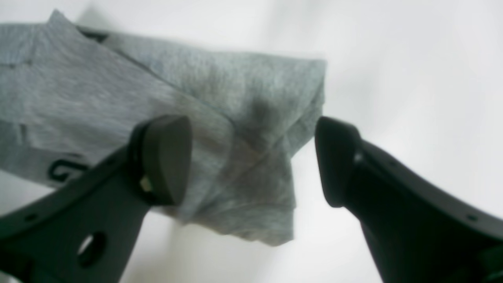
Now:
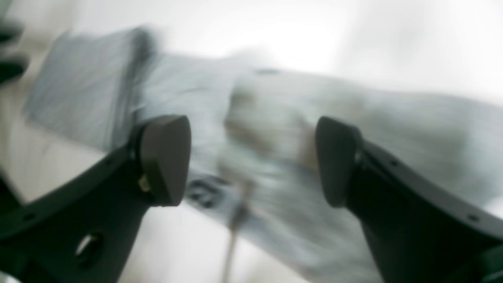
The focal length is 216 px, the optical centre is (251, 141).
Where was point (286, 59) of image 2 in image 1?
[129, 15]
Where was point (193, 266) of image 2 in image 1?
hidden
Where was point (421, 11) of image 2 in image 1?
out of view
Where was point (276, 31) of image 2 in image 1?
out of view
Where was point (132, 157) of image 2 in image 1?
on the gripper
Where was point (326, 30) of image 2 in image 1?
out of view
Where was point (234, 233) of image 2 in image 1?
hidden
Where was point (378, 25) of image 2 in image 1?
out of view
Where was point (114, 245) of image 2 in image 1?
on the gripper
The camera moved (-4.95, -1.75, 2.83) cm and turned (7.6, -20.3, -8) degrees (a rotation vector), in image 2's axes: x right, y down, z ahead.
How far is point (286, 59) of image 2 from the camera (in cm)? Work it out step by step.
Match in image 1: (129, 15)
Lens distortion: small
With the camera's turn undone = (129, 15) rotated by (-7.6, 20.3, 8) degrees = (234, 53)
Shift in x = 234 - 286 = -52 px
Pixels from centre = 234 - 251 = -17 px
Depth = (focal length × move right - pixels from centre × move ahead) / shift = (216 × (-4.95) - (-17) × 2.83) / (-52) = (-1069.2 - (-48.11)) / (-52) = -1021.09 / (-52) = 19.6 cm
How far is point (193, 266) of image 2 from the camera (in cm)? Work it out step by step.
Match in image 1: hidden, so can't triangulate
Depth by eye ≈ 21.2 cm
